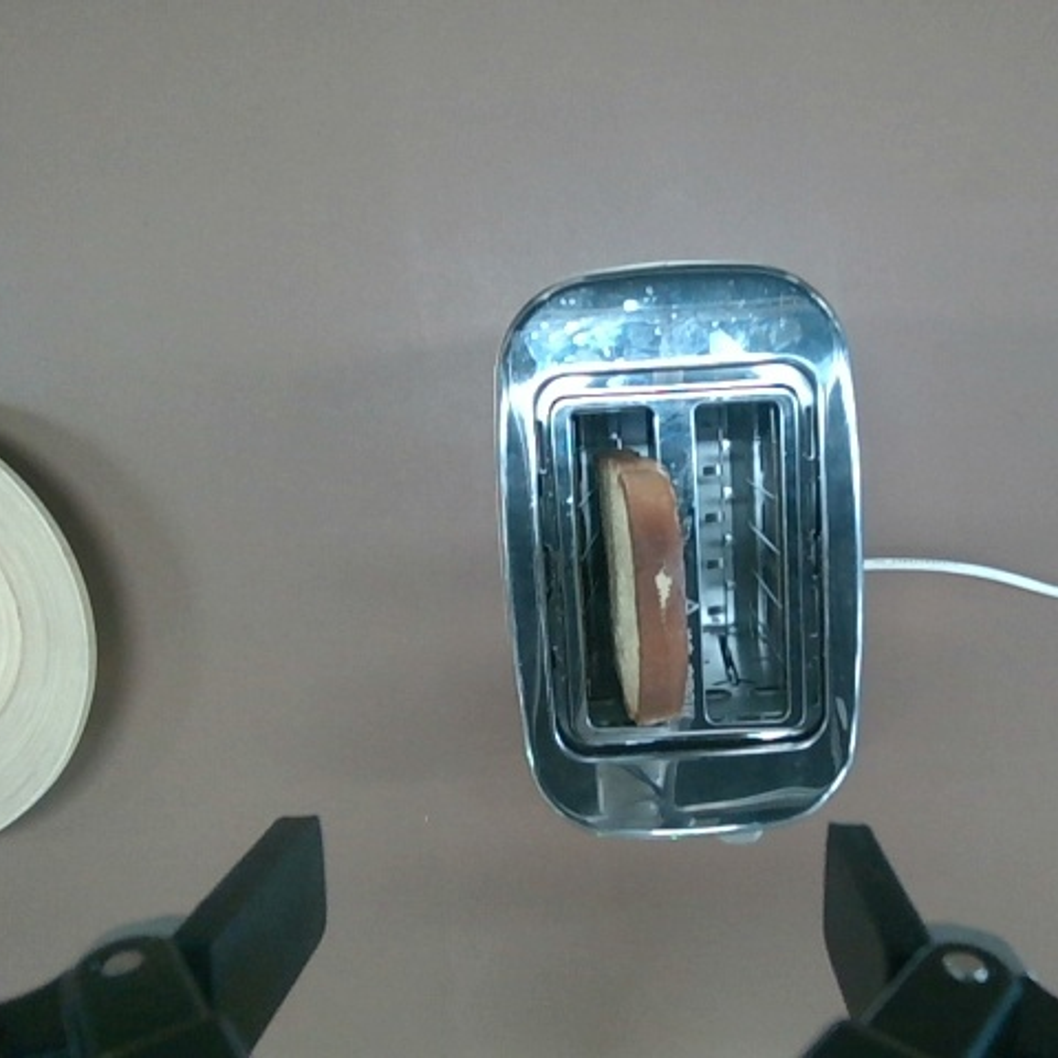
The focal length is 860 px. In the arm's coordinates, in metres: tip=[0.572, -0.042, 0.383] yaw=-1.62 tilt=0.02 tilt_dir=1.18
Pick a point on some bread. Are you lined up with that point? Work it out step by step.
Bread: pixel (649, 589)
Spot straight below the gripper: (618, 634)
Offset right in the image ≈ 0.012 m
Offset up in the image ≈ 0.023 m
Image right, in the arm's axes = (cos(yaw), sin(yaw)) = (cos(-1.62), sin(-1.62)) = (-0.049, -0.999)
Image up, in the arm's axes = (-sin(yaw), cos(yaw)) = (0.999, -0.049)
Move = offset right × image right + offset up × image up = 0.012 × (-0.049, -0.999) + 0.023 × (0.999, -0.049) = (0.022, -0.013) m
Target = tip + move = (0.572, -0.042) + (0.022, -0.013) = (0.594, -0.055) m
Length of the move = √(0.022² + (-0.013)²) = 0.026 m
Lined up (within 0.02 m)? 0.026 ≥ 0.02, so no
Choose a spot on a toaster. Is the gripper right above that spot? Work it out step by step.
Toaster: pixel (679, 554)
Spot straight below the gripper: (618, 634)
Offset right in the image ≈ 0.023 m
Offset up in the image ≈ 0.035 m
Image right, in the arm's axes = (cos(yaw), sin(yaw)) = (cos(-1.62), sin(-1.62)) = (-0.049, -0.999)
Image up, in the arm's axes = (-sin(yaw), cos(yaw)) = (0.999, -0.049)
Move = offset right × image right + offset up × image up = 0.023 × (-0.049, -0.999) + 0.035 × (0.999, -0.049) = (0.034, -0.025) m
Target = tip + move = (0.572, -0.042) + (0.034, -0.025) = (0.606, -0.067) m
Length of the move = √(0.034² + (-0.025)²) = 0.042 m
Lined up (within 0.02 m)? 0.042 ≥ 0.02, so no
